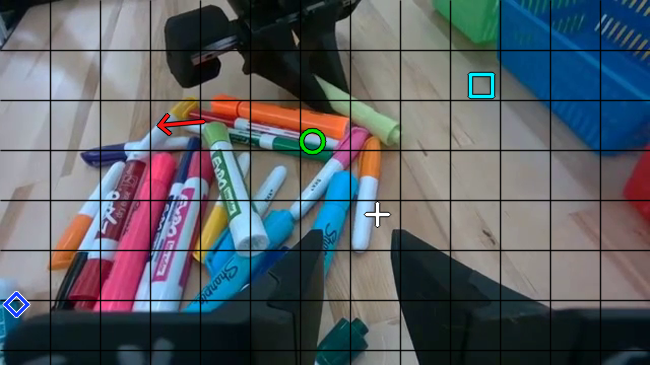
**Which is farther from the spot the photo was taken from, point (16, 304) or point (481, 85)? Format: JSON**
{"answer": "point (481, 85)"}

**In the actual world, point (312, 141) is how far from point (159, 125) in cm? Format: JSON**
{"answer_cm": 12.4}

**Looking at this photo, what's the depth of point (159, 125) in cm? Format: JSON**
{"answer_cm": 26.2}

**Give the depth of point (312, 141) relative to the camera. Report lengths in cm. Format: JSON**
{"answer_cm": 24.7}

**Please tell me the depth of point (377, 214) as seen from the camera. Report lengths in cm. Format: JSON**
{"answer_cm": 21.4}

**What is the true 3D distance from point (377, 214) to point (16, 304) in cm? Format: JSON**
{"answer_cm": 22.3}

